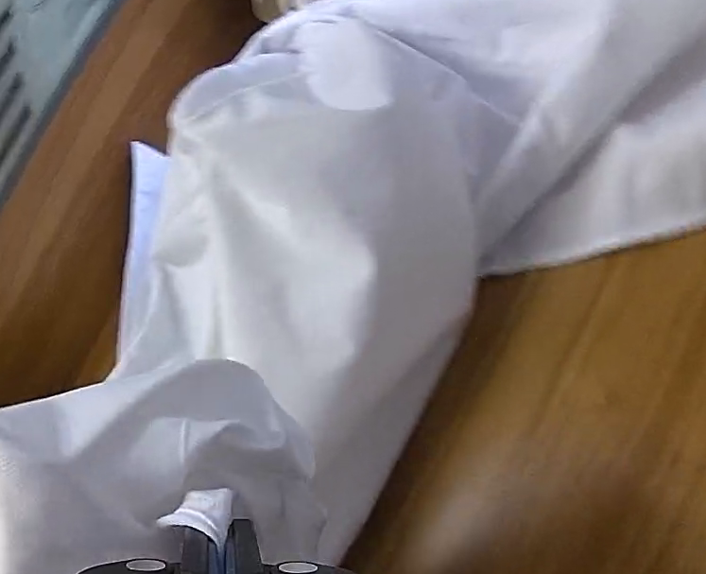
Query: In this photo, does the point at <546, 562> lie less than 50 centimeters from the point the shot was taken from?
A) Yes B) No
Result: A
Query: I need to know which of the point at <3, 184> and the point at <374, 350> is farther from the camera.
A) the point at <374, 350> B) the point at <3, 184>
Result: B
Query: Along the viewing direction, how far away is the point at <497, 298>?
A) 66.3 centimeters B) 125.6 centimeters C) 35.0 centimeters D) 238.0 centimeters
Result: C
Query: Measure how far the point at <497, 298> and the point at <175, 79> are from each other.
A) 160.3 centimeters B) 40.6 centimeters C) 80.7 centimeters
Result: B
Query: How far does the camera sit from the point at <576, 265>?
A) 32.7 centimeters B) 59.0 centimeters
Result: A
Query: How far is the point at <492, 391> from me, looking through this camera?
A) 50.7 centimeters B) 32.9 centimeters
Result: B
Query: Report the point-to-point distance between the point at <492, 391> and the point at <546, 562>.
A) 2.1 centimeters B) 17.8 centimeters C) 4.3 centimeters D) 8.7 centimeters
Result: D
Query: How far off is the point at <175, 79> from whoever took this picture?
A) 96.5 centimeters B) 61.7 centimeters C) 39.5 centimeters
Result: B
